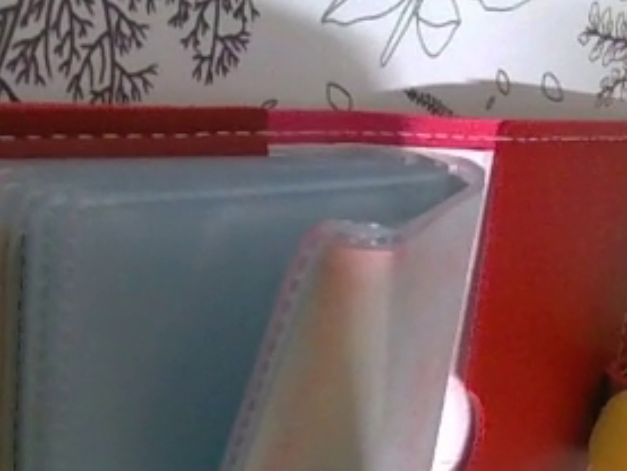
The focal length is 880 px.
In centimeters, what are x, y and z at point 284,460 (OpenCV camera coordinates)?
(-0.3, 2.4, 9.5)

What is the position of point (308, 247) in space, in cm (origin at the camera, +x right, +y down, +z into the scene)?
(-0.1, 0.1, 9.3)

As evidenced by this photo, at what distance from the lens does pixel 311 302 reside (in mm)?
93

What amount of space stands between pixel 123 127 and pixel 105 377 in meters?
0.03

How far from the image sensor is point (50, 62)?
0.09 metres

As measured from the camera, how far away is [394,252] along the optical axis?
0.10m

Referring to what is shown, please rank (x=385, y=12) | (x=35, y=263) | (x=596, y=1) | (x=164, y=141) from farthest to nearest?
(x=596, y=1) > (x=385, y=12) > (x=164, y=141) > (x=35, y=263)

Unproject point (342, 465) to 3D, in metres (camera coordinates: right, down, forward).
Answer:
(0.003, 0.026, 0.100)

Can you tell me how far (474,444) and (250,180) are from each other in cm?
7.5

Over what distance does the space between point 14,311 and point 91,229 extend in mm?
11

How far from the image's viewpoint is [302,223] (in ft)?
0.31

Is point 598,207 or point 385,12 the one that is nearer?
point 385,12

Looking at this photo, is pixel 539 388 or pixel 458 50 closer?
pixel 458 50

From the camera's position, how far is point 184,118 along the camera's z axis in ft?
0.33

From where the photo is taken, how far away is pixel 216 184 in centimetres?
8.9

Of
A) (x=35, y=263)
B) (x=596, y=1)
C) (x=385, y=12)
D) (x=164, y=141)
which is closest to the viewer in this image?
(x=35, y=263)

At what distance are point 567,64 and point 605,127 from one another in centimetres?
1.2

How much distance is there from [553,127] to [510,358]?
0.123 feet

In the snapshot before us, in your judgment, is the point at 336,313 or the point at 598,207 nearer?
the point at 336,313

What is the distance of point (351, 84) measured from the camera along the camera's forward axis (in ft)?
0.40

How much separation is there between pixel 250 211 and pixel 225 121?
0.059 ft

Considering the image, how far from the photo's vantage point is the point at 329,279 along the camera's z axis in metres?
0.09

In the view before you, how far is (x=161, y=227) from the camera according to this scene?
0.08 meters
